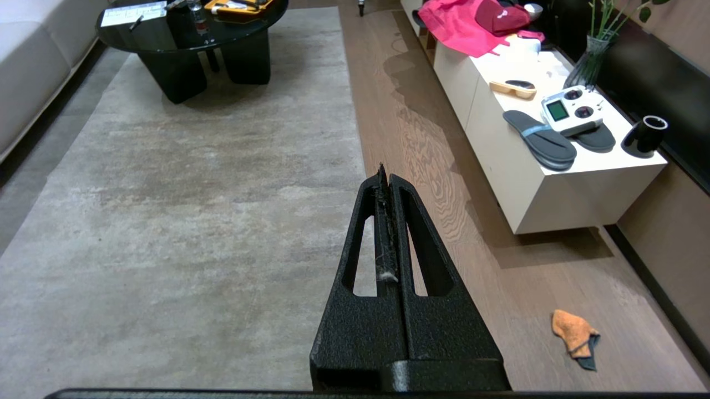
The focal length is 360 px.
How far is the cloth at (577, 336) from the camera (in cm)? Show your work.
Physical size ≈ 10.2 cm
Edges: (567, 349), (589, 324)
Size in the image = √((589 − 567)² + (349 − 324)²) = 33 px
Depth = focal length × physical size ÷ size in the image = 360 × 10.2 ÷ 33 = 111.3 cm
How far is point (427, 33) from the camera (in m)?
2.159
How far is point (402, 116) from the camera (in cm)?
189.8
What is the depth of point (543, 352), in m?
1.098
